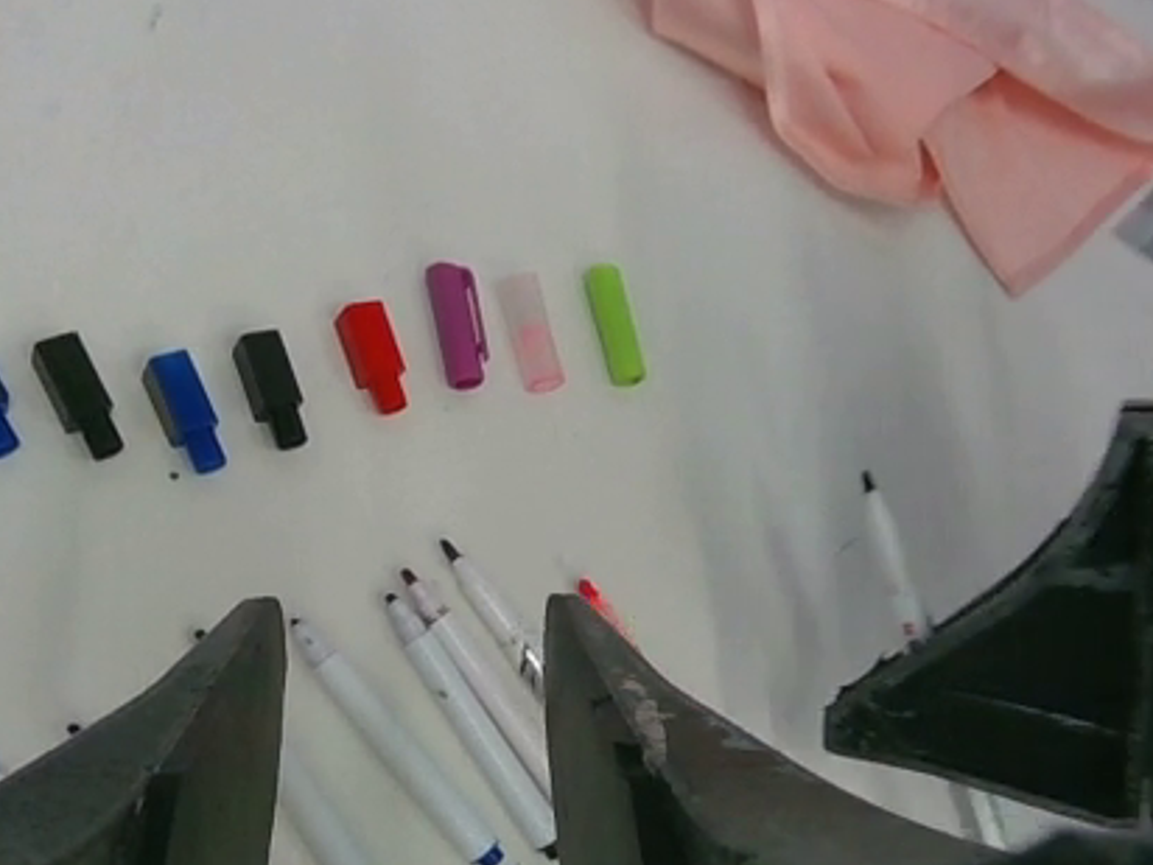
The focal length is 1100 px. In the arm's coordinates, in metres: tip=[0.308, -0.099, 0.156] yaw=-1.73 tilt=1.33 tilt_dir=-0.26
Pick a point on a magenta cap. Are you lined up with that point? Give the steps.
Magenta cap: at (451, 286)
Where the gripper would land if it went straight down: (190, 780)
Offset right in the image ≈ 0.067 m
Offset up in the image ≈ 0.154 m
Image right, in the arm's axes = (cos(yaw), sin(yaw)) = (cos(-1.73), sin(-1.73)) = (-0.159, -0.987)
Image up, in the arm's axes = (-sin(yaw), cos(yaw)) = (0.987, -0.159)
Move = offset right · image right + offset up · image up = 0.067 · (-0.159, -0.987) + 0.154 · (0.987, -0.159) = (0.141, -0.091) m
New position = tip + move = (0.308, -0.099) + (0.141, -0.091) = (0.449, -0.190) m
Length of the move = √(0.141² + (-0.091)²) = 0.168 m
Lined up (within 0.02 m)? 0.168 ≥ 0.02, so no
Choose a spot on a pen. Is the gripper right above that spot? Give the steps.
Pen: at (471, 720)
Where the gripper would land if it went straight down: (190, 780)
Offset right in the image ≈ 0.075 m
Offset up in the image ≈ 0.019 m
Image right, in the arm's axes = (cos(yaw), sin(yaw)) = (cos(-1.73), sin(-1.73)) = (-0.159, -0.987)
Image up, in the arm's axes = (-sin(yaw), cos(yaw)) = (0.987, -0.159)
Move = offset right · image right + offset up · image up = 0.075 · (-0.159, -0.987) + 0.019 · (0.987, -0.159) = (0.007, -0.077) m
New position = tip + move = (0.308, -0.099) + (0.007, -0.077) = (0.315, -0.176) m
Length of the move = √(0.007² + (-0.077)²) = 0.077 m
Lined up (within 0.02 m)? 0.077 ≥ 0.02, so no
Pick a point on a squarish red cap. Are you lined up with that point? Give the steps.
Squarish red cap: at (365, 328)
Where the gripper would land if it went straight down: (190, 780)
Offset right in the image ≈ 0.039 m
Offset up in the image ≈ 0.131 m
Image right, in the arm's axes = (cos(yaw), sin(yaw)) = (cos(-1.73), sin(-1.73)) = (-0.159, -0.987)
Image up, in the arm's axes = (-sin(yaw), cos(yaw)) = (0.987, -0.159)
Move = offset right · image right + offset up · image up = 0.039 · (-0.159, -0.987) + 0.131 · (0.987, -0.159) = (0.123, -0.059) m
New position = tip + move = (0.308, -0.099) + (0.123, -0.059) = (0.431, -0.158) m
Length of the move = √(0.123² + (-0.059)²) = 0.136 m
Lined up (within 0.02 m)? 0.136 ≥ 0.02, so no
